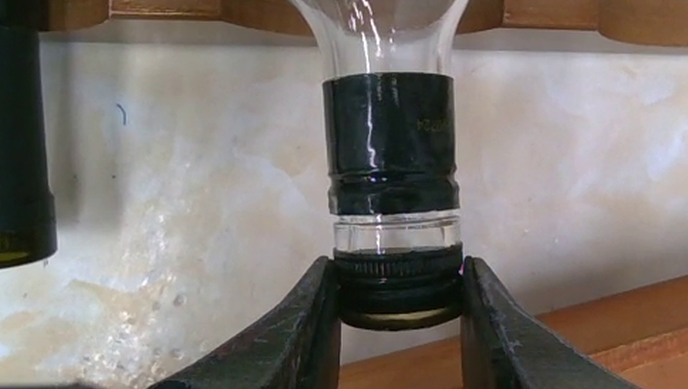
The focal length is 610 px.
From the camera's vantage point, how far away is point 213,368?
0.284ft

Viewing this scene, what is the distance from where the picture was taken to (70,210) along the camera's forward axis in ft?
0.64

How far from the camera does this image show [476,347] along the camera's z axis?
0.398 feet

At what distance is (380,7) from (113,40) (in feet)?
0.31

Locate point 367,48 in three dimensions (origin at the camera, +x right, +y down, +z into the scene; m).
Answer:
(0.005, -0.031, 0.129)

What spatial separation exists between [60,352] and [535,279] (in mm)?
149

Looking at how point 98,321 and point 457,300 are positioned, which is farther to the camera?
point 98,321

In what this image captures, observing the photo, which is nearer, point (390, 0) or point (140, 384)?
point (390, 0)

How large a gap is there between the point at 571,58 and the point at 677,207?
6.2 cm

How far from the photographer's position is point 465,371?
0.483ft

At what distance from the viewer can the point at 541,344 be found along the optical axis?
0.09 meters

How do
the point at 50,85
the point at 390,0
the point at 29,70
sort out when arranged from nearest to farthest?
the point at 390,0 < the point at 29,70 < the point at 50,85

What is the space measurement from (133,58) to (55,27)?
0.083ft

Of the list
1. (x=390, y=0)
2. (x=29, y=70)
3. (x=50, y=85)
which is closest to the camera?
(x=390, y=0)

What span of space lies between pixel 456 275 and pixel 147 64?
118 mm

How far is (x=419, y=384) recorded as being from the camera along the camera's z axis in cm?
16.4

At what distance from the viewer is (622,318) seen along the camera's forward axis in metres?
0.17

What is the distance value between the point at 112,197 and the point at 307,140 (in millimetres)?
61

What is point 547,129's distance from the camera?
0.638 feet

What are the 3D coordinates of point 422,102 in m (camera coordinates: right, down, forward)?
(0.017, -0.020, 0.130)

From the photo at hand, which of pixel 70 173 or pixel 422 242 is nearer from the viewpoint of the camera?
pixel 422 242

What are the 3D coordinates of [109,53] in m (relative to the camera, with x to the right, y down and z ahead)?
(-0.069, -0.043, 0.193)

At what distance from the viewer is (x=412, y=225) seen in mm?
130
